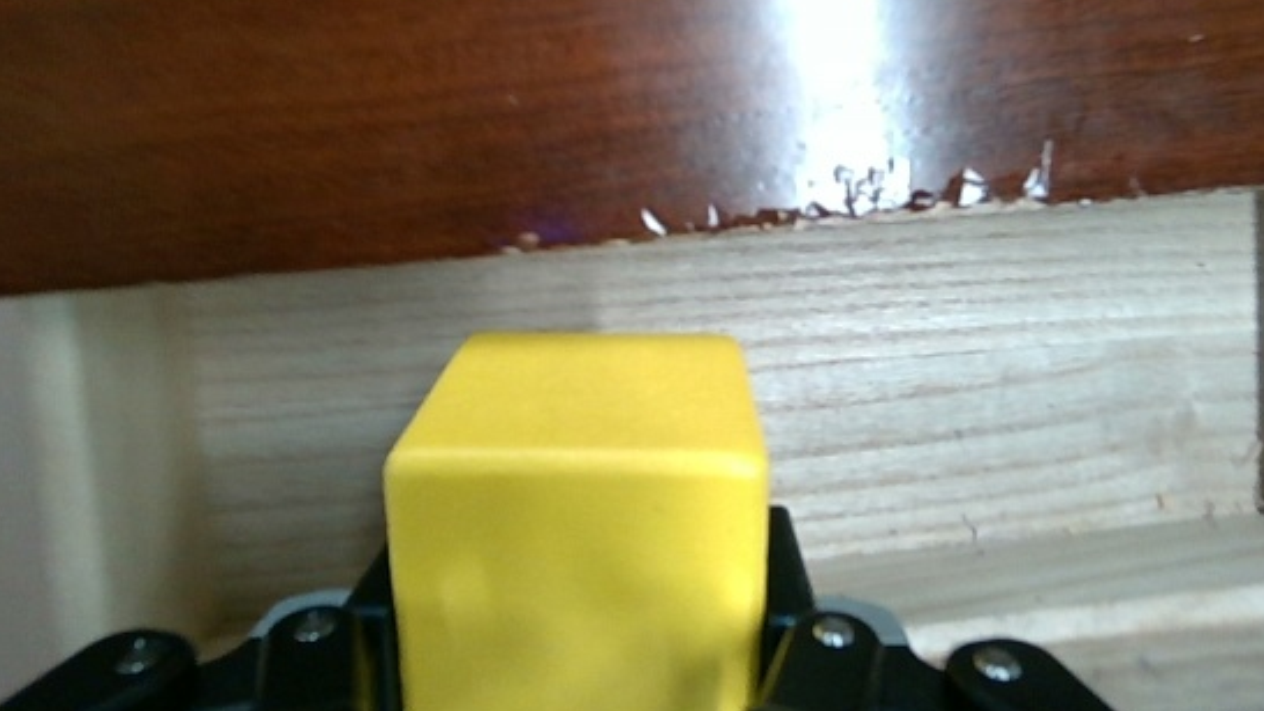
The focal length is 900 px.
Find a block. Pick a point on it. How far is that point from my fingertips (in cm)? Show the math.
Where the fingertips would meet: at (604, 554), depth: about 16.4 cm
Block: at (577, 492), depth: about 11.2 cm
Forward = object depth - fingertip depth = 11.2 - 16.4 = -5.2 cm
Right of the fingertips: about 0.0 cm
Down from the fingertips: about -2.7 cm
Total distance = sqrt(forward^2 + right^2 + down^2) = sqrt((-5.2)^2 + 0.0^2 + (-2.7)^2) = 5.9 cm
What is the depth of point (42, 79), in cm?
14.6
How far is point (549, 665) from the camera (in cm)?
11.6
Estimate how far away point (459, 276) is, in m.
0.236
